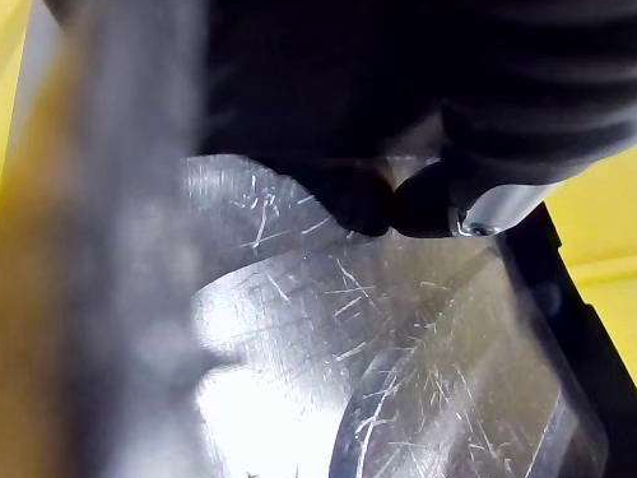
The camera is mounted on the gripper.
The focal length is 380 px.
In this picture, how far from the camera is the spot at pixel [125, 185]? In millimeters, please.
91 millimeters

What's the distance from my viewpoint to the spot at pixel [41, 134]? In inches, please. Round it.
3 inches

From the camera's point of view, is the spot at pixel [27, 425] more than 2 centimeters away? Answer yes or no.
yes

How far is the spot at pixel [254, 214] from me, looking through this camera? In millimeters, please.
88 millimeters

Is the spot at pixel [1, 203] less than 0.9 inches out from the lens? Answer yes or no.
no

